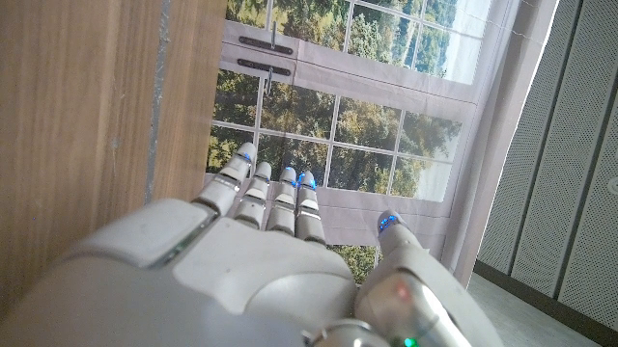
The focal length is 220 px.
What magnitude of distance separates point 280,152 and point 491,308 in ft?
3.705

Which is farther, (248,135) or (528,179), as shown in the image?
(528,179)

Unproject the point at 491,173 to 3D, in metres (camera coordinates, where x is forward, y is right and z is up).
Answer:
(0.662, 0.546, 0.023)

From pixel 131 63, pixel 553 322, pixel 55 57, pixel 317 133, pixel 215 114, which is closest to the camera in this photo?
pixel 55 57

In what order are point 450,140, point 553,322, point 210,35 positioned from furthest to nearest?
point 553,322 > point 450,140 > point 210,35

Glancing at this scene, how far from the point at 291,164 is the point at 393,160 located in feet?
0.970

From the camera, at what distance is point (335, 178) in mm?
595

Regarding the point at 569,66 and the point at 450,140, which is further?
the point at 569,66

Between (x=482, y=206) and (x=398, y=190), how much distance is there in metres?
0.285

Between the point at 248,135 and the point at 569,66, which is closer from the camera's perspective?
the point at 248,135

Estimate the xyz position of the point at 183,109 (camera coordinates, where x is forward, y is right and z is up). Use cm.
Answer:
(34.2, -20.4, 10.5)

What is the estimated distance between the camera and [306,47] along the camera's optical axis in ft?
1.736

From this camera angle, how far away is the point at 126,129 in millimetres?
214

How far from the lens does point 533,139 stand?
3.816ft

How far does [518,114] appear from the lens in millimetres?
642

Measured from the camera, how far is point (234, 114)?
1.702 ft

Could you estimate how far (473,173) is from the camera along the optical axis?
2.209ft

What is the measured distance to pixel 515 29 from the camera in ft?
2.031

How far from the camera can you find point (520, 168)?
1.194 metres

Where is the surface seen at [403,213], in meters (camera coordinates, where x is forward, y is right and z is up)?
(0.658, 0.275, -0.091)

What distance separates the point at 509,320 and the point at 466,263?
464 mm

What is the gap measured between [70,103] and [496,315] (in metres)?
1.338

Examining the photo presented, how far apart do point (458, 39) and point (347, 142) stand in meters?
0.407
